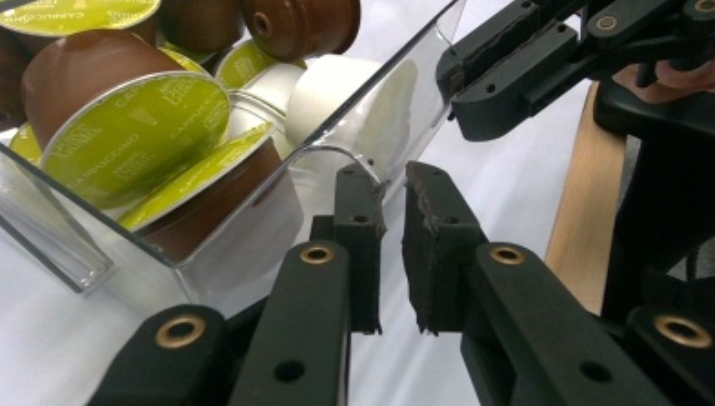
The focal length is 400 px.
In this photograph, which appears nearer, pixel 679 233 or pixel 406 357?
pixel 406 357

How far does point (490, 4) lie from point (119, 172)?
369 millimetres

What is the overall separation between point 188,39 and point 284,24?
0.154ft

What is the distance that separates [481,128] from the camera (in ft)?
0.409

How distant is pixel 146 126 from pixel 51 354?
4.06 inches

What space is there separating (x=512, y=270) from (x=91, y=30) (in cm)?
13.7

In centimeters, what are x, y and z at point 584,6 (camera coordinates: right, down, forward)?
(8.2, -7.1, 13.9)

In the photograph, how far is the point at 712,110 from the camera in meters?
0.292

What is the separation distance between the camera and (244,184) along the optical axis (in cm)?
11.8

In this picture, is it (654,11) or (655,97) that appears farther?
(655,97)

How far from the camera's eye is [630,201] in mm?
365

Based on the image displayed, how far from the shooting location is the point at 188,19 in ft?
0.555

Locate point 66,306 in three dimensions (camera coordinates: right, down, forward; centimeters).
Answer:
(-12.0, 4.3, 16.3)

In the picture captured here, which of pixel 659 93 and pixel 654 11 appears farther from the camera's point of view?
pixel 659 93

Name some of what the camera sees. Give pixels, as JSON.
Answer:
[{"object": "clear plastic box", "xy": [251, 257]}]

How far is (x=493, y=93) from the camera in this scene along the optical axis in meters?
0.115

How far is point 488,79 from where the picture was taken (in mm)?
118

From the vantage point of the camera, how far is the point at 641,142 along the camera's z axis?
13.34 inches
